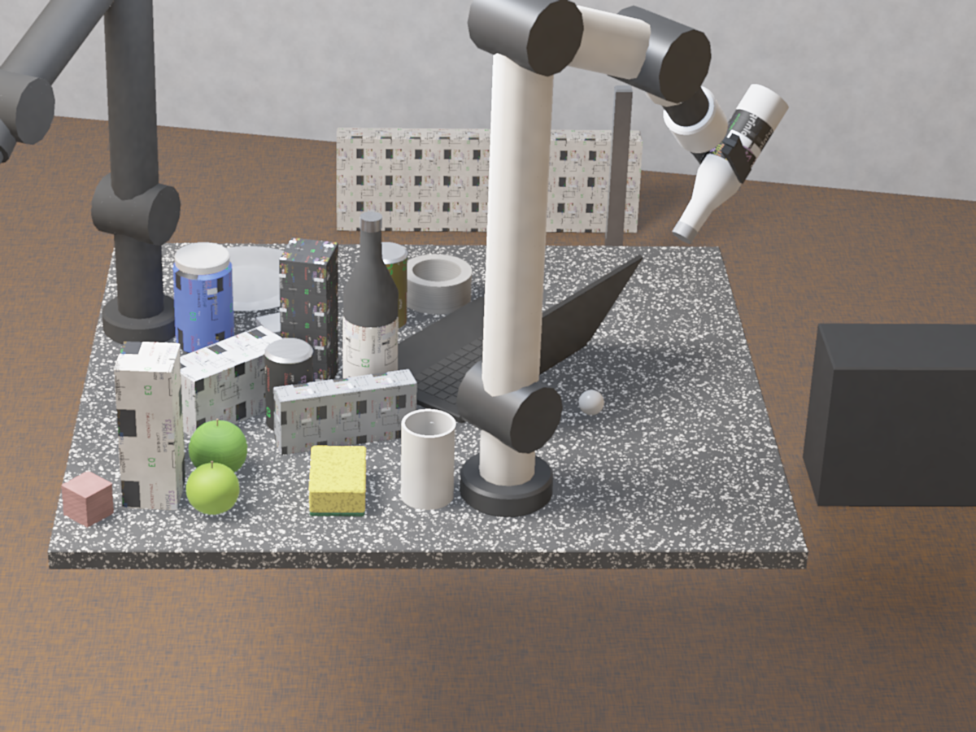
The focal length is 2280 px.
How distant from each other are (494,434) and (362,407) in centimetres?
24.4

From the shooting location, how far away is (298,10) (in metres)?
5.794

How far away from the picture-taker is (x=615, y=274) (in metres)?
3.225

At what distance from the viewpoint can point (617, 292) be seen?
3.309 metres

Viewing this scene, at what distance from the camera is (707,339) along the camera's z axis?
135.05 inches

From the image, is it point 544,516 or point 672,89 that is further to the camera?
point 544,516

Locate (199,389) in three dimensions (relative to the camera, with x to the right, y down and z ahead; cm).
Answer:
(-39.2, 3.3, 310.3)

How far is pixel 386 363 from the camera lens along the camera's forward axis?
3.157 meters

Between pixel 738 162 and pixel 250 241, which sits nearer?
pixel 738 162

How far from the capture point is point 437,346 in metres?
3.362

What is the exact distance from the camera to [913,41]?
5.578 metres

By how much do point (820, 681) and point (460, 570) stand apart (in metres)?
0.709

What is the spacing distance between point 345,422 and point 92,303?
7.078ft

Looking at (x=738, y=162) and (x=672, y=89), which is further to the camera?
(x=738, y=162)

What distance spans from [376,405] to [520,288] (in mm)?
362

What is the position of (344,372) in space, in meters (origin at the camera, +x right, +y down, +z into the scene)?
(-0.200, 0.009, 3.182)

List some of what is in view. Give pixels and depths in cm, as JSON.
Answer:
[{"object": "mug", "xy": [428, 459], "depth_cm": 296.5}, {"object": "sponge", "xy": [337, 481], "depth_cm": 298.1}]

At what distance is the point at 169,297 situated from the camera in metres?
3.423
